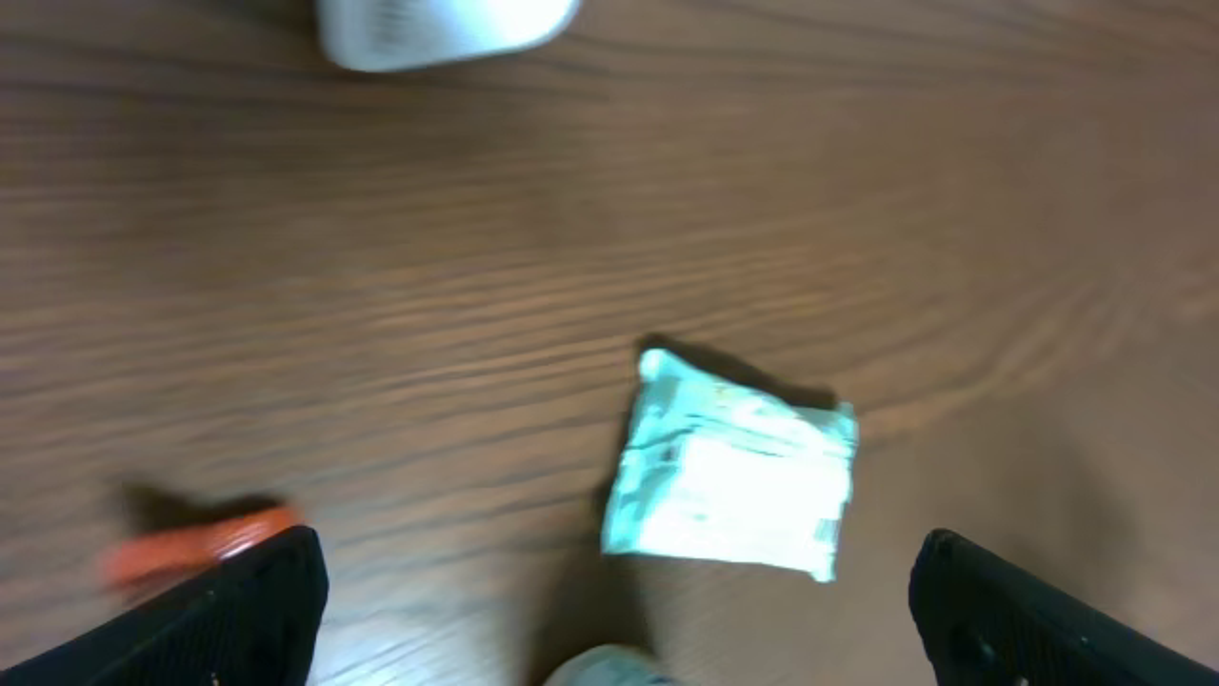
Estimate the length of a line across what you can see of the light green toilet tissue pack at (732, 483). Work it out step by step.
True span ≈ 7.1 cm
Edge pixels: (717, 558), (752, 389)
Apparent span = sqrt((752 - 717)^2 + (558 - 389)^2) = 173 px
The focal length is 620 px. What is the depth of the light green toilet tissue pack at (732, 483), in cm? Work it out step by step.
Depth = focal length * true span / apparent span = 620 * 7.1 / 173 = 25.4 cm
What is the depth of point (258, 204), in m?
0.204
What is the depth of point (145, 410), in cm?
18.9
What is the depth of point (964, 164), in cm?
36.1
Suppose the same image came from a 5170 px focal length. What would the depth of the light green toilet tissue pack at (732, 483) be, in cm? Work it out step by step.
Depth = focal length * true span / apparent span = 5170 * 7.1 / 173 = 212.2 cm
